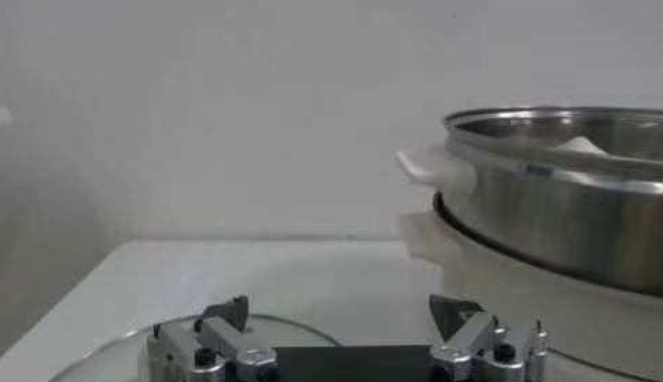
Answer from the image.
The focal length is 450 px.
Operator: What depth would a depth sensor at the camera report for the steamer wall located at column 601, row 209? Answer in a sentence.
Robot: Its depth is about 24.8 cm.
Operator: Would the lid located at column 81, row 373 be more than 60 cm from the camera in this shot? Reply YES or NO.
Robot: NO
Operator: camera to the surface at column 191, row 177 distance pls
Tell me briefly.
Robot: About 67.6 cm.
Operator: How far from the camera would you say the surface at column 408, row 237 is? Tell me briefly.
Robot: Around 37.2 cm.
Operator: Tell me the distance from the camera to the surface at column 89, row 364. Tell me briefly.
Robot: Roughly 41.1 cm from the viewpoint.
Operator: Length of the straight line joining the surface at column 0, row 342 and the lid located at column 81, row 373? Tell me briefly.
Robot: About 50.2 cm.
